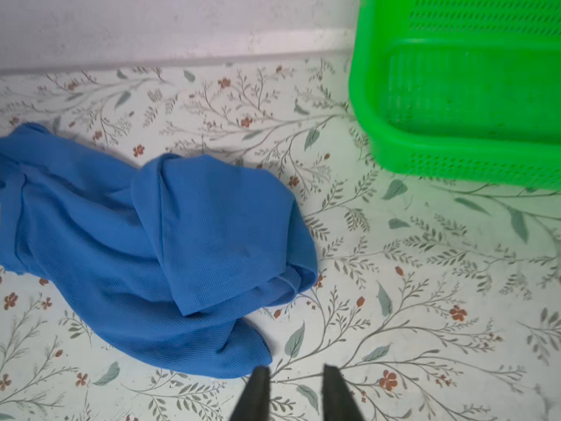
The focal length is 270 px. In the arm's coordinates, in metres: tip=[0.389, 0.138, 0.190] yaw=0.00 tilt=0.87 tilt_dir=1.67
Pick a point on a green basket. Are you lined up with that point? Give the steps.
Green basket: pixel (517, 112)
Spot straight below the gripper: (314, 360)
Error right in the image ≈ 0.252 m
Error up in the image ≈ 0.253 m
Image right, in the arm's axes = (cos(yaw), sin(yaw)) = (cos(0.00), sin(0.00)) = (1.000, 0.000)
Image up, in the arm's axes = (-sin(yaw), cos(yaw)) = (0.000, 1.000)
Move = error right * image right + error up * image up = 0.252 * (1.000, 0.000) + 0.253 * (0.000, 1.000) = (0.252, 0.253) m
Goal = tip + move = (0.389, 0.138) + (0.252, 0.253) = (0.641, 0.391) m
Distance to move = sqrt(0.252^2 + 0.253^2) = 0.357 m
Lined up (within 0.02 m)? 0.357 >= 0.02, so no
